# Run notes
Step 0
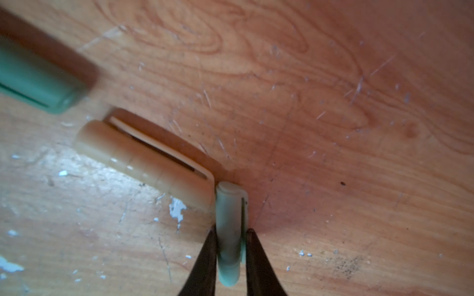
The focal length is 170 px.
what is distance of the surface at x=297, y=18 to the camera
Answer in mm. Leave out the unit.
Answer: 69
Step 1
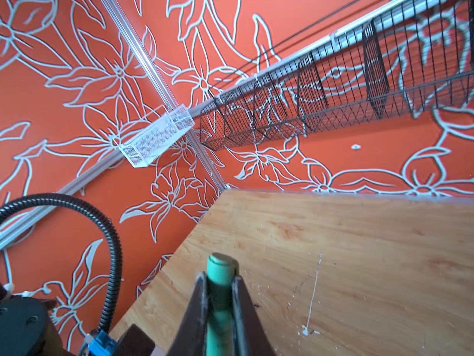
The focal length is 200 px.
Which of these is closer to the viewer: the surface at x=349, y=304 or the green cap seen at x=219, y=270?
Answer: green cap seen at x=219, y=270
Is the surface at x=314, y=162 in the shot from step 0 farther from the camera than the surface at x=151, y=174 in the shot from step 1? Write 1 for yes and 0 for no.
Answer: 0
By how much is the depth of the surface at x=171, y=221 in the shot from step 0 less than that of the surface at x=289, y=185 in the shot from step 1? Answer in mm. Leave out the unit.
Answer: 685
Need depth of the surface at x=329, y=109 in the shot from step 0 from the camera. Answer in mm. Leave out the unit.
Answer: 84
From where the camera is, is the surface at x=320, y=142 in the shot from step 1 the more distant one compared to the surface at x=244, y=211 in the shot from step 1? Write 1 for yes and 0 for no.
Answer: 0
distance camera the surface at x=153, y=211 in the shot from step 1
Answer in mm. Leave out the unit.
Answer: 797
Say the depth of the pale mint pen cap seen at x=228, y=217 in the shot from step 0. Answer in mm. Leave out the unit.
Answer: 81
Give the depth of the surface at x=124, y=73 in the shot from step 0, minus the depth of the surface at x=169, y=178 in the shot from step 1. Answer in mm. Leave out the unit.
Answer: -786
